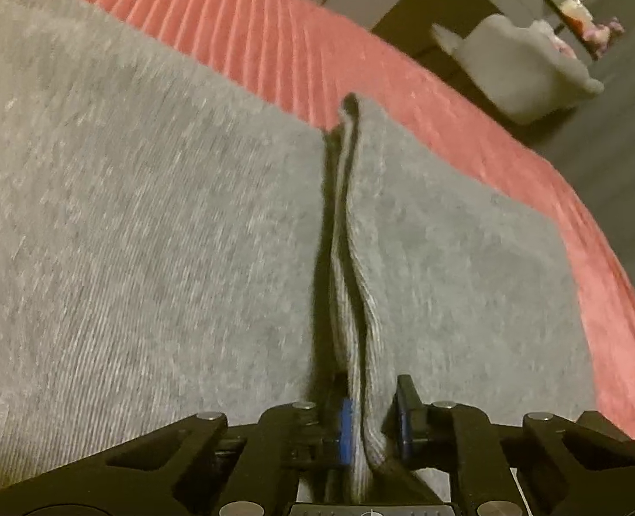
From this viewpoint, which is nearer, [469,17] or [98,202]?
[98,202]

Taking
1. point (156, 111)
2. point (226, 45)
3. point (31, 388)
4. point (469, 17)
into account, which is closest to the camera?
point (31, 388)

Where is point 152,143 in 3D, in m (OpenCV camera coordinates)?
(-0.063, -0.043, 0.154)

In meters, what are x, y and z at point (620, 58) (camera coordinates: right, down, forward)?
(1.116, -0.789, 1.246)

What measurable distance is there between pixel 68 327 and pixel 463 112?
0.47 metres

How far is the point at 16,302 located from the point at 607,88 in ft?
5.81

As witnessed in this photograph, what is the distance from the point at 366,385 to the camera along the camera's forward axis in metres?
0.13

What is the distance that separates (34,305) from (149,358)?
0.04 metres

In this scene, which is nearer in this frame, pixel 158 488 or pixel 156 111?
pixel 158 488

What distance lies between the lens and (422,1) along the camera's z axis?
123.9 cm

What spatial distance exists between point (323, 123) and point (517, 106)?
4.099 feet

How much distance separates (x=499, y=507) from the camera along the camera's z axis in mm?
57

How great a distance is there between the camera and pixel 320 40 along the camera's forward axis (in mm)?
329

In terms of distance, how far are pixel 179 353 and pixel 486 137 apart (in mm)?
437

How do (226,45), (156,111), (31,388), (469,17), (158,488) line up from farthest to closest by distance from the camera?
(469,17), (226,45), (156,111), (31,388), (158,488)

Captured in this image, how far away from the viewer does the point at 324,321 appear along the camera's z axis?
6.45 inches

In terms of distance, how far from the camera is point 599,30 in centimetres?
133.6

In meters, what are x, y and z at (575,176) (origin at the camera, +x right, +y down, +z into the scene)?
(0.897, -0.300, 1.342)

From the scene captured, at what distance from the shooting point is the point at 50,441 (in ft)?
0.28

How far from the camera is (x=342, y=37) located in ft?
1.20

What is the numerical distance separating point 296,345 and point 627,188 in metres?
1.44

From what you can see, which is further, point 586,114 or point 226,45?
point 586,114

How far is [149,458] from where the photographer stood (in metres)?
0.08
